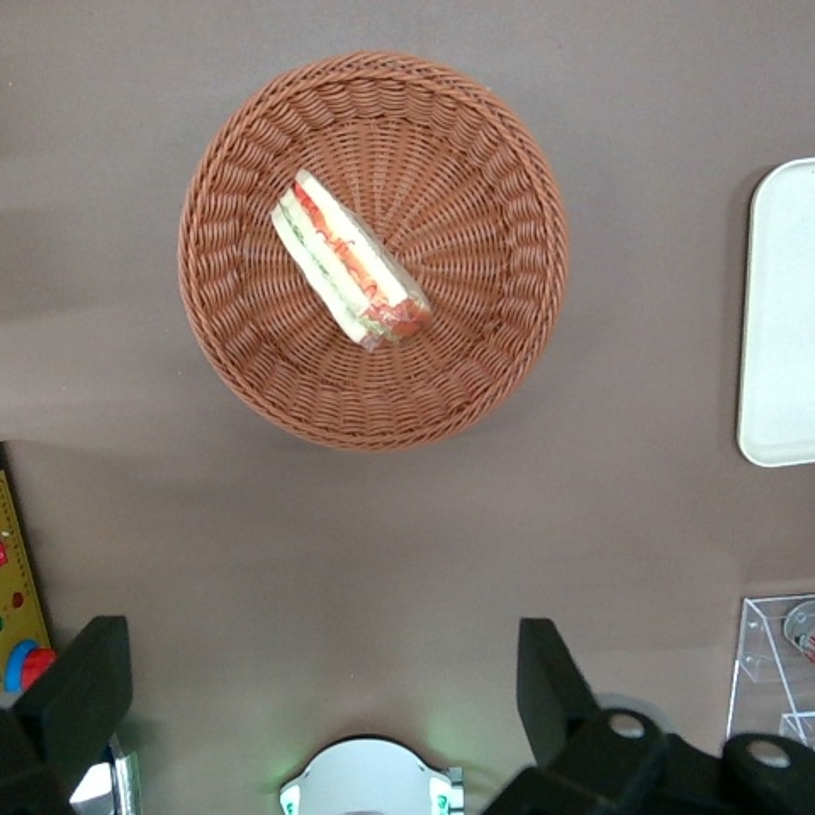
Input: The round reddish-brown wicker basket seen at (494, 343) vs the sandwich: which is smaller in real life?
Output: sandwich
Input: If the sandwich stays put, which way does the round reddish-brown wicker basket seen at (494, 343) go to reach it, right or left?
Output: left
